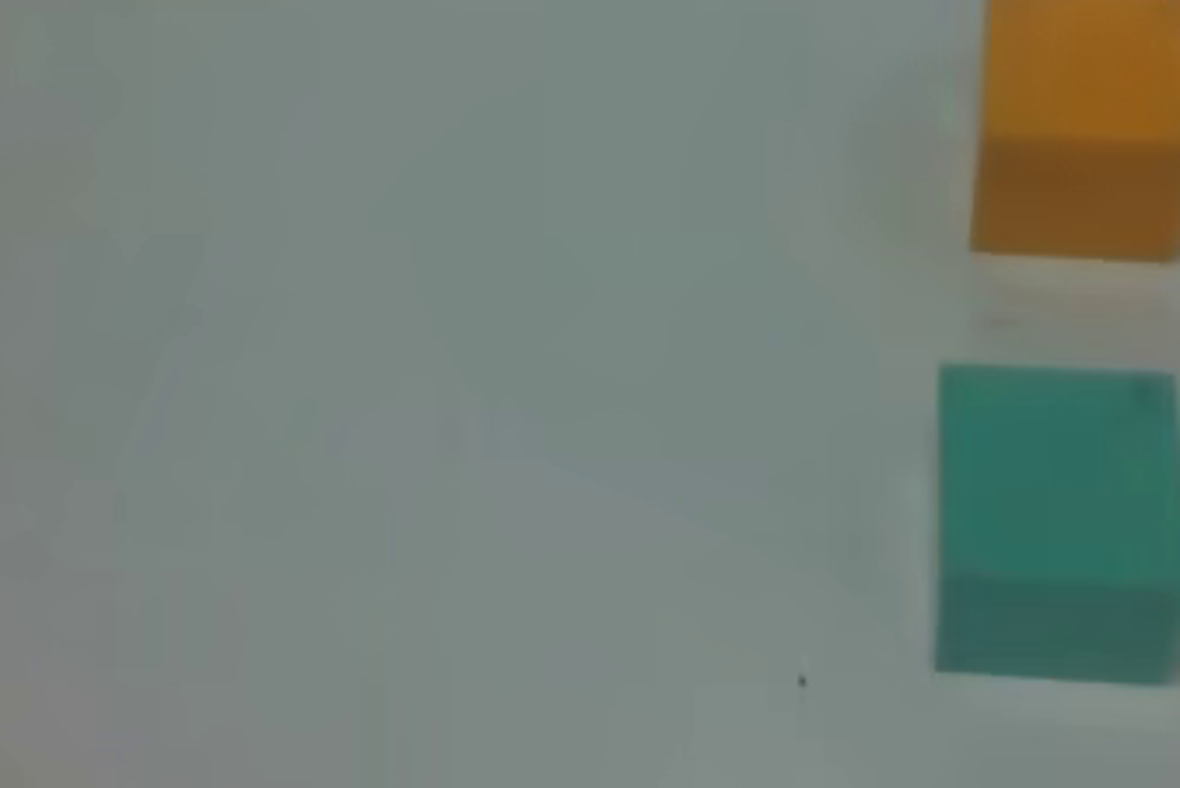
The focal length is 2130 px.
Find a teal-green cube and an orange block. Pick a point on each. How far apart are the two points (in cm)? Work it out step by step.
Teal-green cube: at (1069, 530), depth ≈ 35.6 cm
Orange block: at (1090, 127), depth ≈ 40.6 cm
Offset across the image ≈ 7.0 cm
Depth offset = 40.6 − 35.6 = 5.0 cm
Straight-line distance = √(offset across the image² + depth offset²) = √(7.0² + 5.0²) = 8.6 cm
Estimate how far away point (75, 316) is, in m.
0.445
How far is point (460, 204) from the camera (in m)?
0.456
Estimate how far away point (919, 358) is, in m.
0.421
